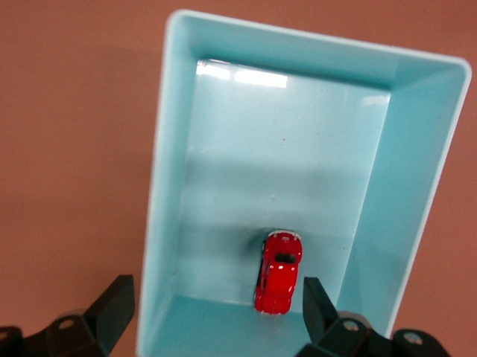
Prompt: What's the approach-axis offset to the blue box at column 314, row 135 from the fingertips in m?
Response: Roughly 0.182 m

Prompt: Quick one: depth of the red beetle toy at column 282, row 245 in m?
Response: Roughly 0.331 m

Prompt: With depth held fixed, what translation aligns the gripper with the blue box in m?
Response: 0.098 m to the right and 0.090 m up

Prompt: left/right distance from the fingertips to the red beetle toy
(in m)
Response: 0.060 m to the right

